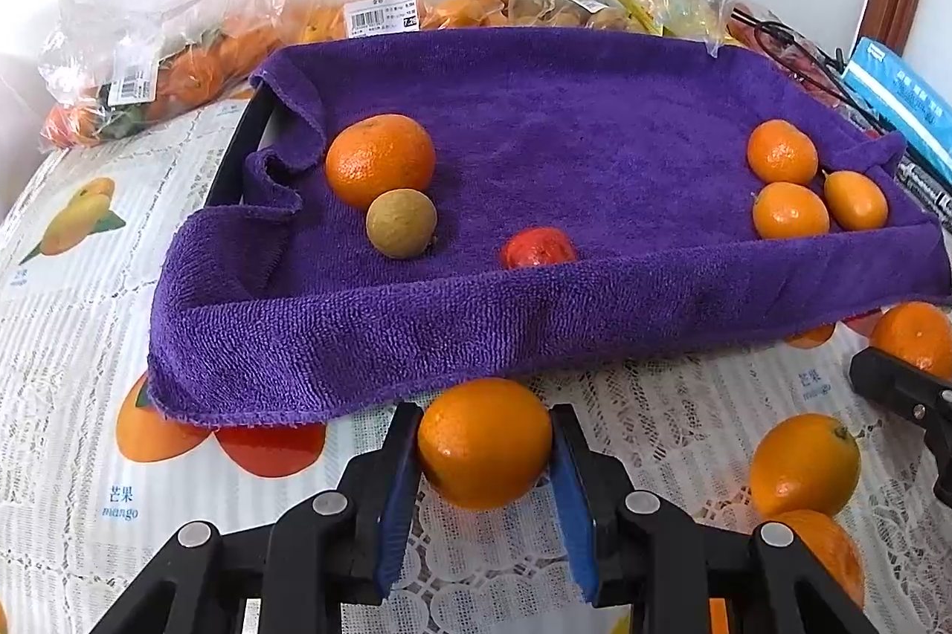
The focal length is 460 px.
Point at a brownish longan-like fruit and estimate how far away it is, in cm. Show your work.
Location: (401, 224)
Endpoints: (365, 224), (436, 224)
Apparent size = 436 - 365 = 71 px
Physical size ≈ 2.4 cm
Distance from the camera = focal length * physical size / apparent size = 460 * 2.4 / 71 = 15.5 cm
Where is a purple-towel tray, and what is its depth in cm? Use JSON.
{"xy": [373, 328], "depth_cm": 10.8}
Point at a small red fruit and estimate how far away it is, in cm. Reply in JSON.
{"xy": [538, 247], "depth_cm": 13.7}
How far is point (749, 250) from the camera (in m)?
0.124
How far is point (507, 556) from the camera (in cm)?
10.4
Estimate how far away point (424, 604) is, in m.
0.095
